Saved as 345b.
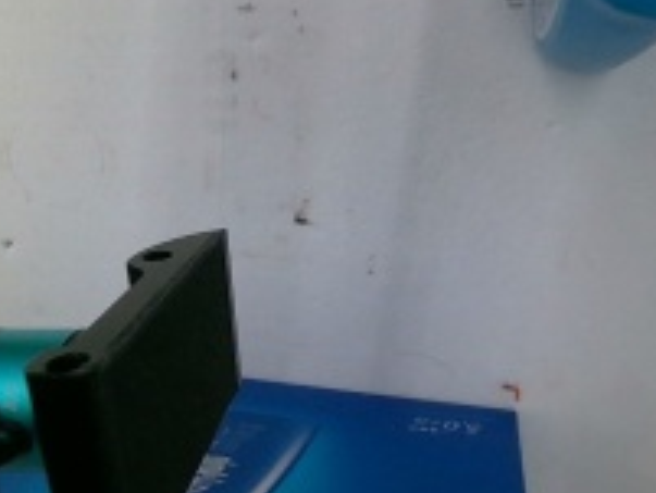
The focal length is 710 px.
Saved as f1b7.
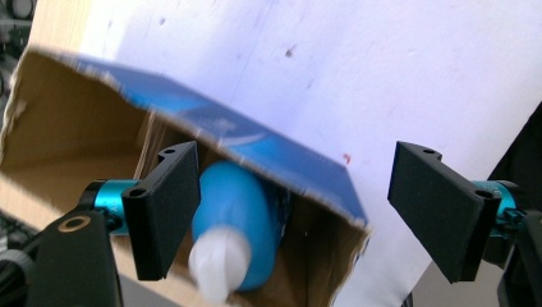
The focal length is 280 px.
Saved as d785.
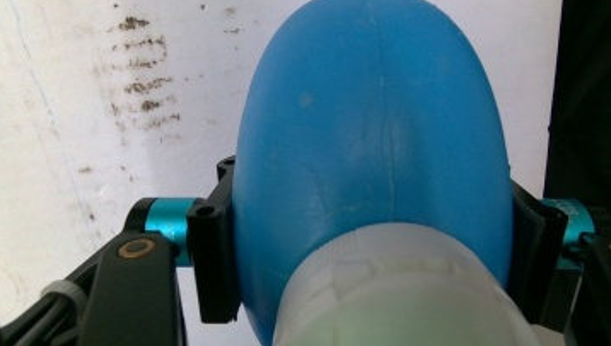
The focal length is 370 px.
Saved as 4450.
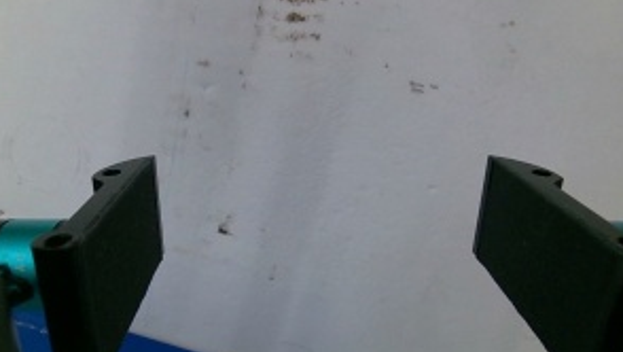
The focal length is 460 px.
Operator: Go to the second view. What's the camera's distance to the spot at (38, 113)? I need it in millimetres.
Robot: 207
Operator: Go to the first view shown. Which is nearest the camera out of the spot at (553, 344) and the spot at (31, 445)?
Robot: spot at (31, 445)
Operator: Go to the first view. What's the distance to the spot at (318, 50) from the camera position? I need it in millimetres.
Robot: 342
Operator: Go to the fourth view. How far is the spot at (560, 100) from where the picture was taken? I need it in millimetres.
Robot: 266
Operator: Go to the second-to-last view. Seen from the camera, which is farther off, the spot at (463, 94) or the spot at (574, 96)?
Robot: spot at (574, 96)
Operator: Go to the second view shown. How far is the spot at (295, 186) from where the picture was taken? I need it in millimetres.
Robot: 165
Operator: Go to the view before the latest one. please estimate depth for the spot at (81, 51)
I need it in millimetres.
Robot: 215
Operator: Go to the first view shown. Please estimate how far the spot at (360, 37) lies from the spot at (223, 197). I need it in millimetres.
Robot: 103
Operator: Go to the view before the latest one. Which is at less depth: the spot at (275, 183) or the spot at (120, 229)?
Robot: spot at (275, 183)
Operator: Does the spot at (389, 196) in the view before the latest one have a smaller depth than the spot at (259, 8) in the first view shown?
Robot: Yes.
